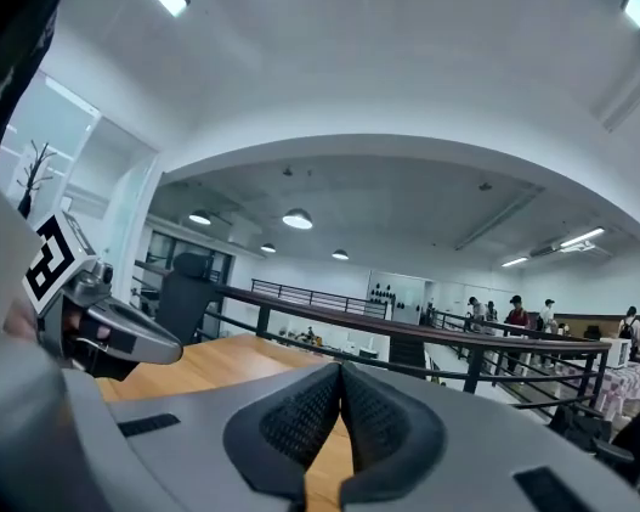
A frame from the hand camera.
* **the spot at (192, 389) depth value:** 40 cm
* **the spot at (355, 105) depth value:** 129 cm
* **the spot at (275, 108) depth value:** 158 cm
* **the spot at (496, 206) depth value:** 319 cm
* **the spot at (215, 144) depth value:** 182 cm
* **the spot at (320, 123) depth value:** 136 cm
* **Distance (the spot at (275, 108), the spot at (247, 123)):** 33 cm
